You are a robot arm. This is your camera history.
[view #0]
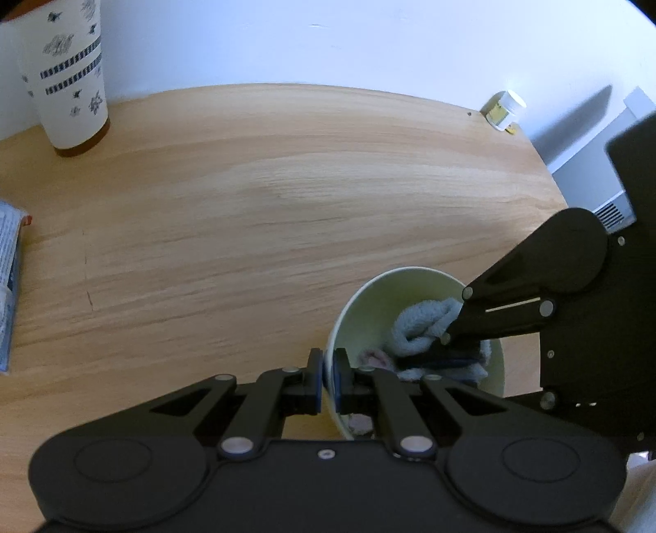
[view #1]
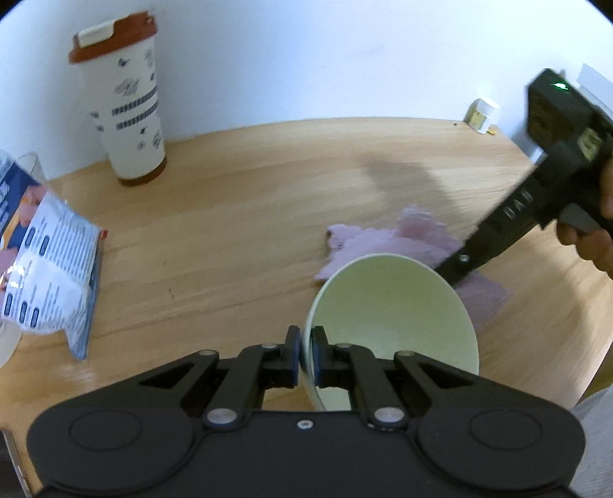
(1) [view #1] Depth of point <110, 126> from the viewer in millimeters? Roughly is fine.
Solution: That's 203 mm.
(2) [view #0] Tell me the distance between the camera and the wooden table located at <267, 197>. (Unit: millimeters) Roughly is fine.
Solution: 237 mm.
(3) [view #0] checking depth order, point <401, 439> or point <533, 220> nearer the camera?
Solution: Point <401, 439> is closest.
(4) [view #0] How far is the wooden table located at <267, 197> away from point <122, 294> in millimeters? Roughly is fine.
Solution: roughly 135 mm
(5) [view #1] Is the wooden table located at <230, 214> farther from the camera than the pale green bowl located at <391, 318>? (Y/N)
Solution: Y
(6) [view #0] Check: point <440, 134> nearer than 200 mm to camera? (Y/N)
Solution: N
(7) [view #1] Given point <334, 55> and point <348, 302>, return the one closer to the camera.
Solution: Pretty sure it's point <348, 302>.
